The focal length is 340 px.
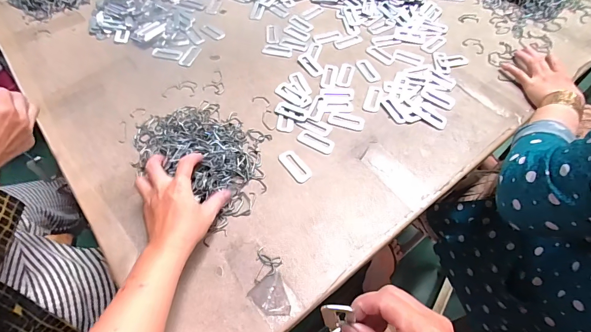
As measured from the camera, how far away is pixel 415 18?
28.17 inches

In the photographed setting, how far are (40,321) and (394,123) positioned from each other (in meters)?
0.60

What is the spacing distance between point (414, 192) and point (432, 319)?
0.885 ft

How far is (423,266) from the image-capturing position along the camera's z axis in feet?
3.76

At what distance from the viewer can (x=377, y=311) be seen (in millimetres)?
262

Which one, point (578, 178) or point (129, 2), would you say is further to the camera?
point (129, 2)

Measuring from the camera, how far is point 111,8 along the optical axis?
724 millimetres

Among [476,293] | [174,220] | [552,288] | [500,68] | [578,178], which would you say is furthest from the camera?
[500,68]

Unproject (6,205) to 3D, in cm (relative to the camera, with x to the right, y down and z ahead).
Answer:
(-36.1, 4.9, 42.5)

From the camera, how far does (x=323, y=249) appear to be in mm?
456

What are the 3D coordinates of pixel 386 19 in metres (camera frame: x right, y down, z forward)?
(0.191, -0.310, 0.719)

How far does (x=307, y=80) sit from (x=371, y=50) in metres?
0.15

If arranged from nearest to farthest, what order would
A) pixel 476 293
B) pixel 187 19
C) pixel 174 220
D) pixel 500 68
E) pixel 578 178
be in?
pixel 578 178 → pixel 174 220 → pixel 476 293 → pixel 500 68 → pixel 187 19

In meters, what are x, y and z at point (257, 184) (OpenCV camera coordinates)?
(-0.057, 0.028, 0.508)

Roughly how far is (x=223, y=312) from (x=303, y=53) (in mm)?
480

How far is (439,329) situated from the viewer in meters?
0.25

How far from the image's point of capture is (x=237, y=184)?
0.50m

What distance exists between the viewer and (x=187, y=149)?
500mm

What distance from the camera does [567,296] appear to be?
425 mm

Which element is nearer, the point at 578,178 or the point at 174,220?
the point at 578,178

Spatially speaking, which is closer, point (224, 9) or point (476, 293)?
point (476, 293)

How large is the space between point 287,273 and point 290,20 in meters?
0.54

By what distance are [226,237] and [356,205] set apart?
188 mm
